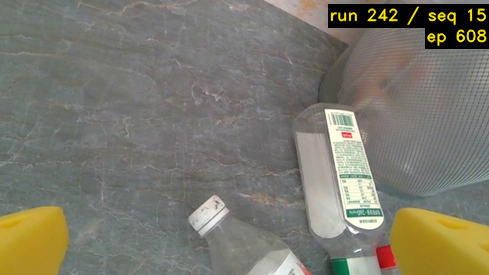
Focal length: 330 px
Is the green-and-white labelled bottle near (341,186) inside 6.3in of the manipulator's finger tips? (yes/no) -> No
